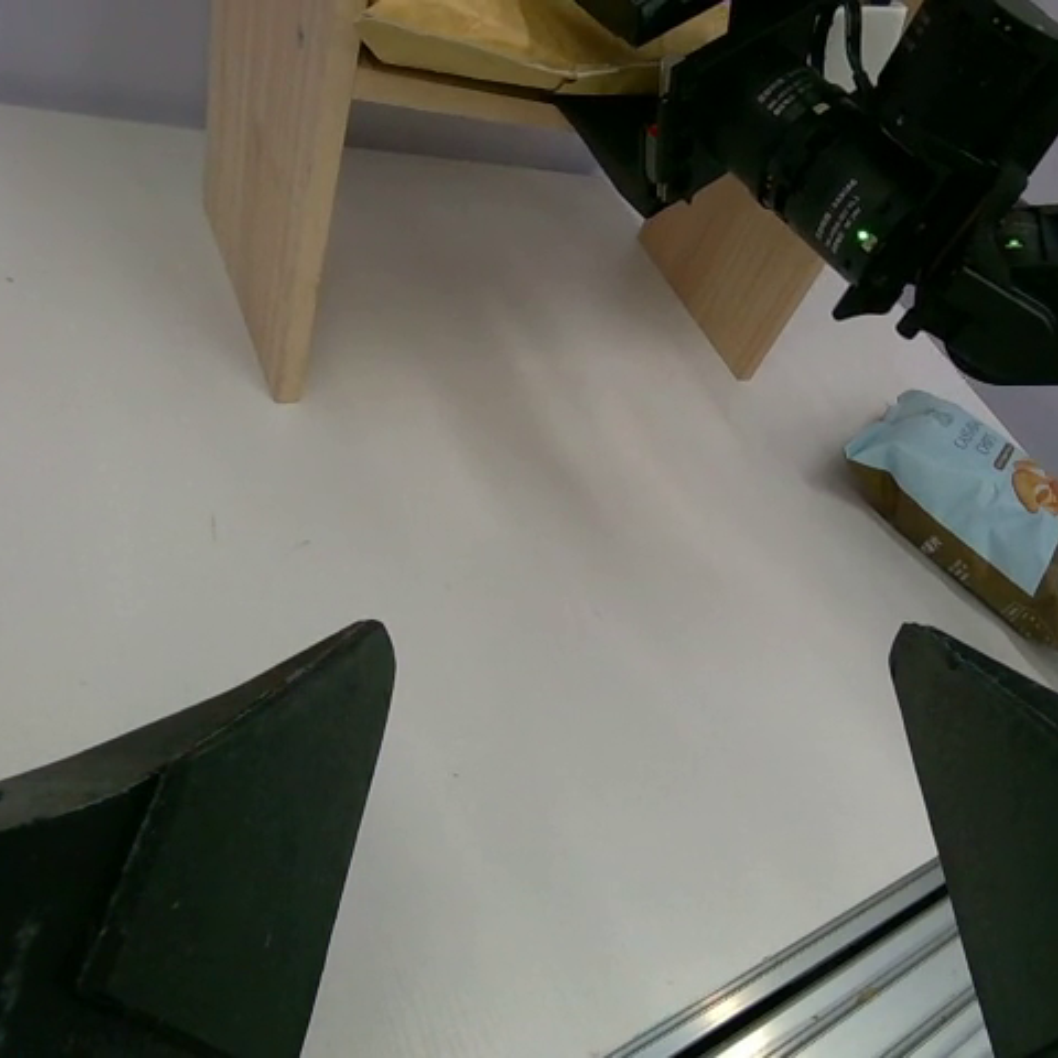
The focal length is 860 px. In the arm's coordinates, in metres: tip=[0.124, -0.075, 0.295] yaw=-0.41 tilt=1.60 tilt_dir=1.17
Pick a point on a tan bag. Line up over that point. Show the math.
Tan bag: at (547, 45)
Spot straight below the gripper: (370, 1022)
Gap right in the picture ≈ -0.040 m, after correcting for the viewing angle (in raw pixels, the point is right of the landing spot)
Gap up in the picture ≈ 0.350 m
Picture right, in the arm's axes = (cos(yaw), sin(yaw)) = (cos(-0.41), sin(-0.41)) = (0.917, -0.399)
Picture up, in the arm's axes = (-sin(yaw), cos(yaw)) = (0.399, 0.917)
Move = gap right * picture right + gap up * picture up = -0.040 * (0.917, -0.399) + 0.350 * (0.399, 0.917) = (0.103, 0.337) m
Target = tip + move = (0.124, -0.075) + (0.103, 0.337) = (0.227, 0.262) m
Length of the move = sqrt(0.103^2 + 0.337^2) = 0.352 m
Lined up before the move (within 0.02 m)? 0.352 >= 0.02, so no
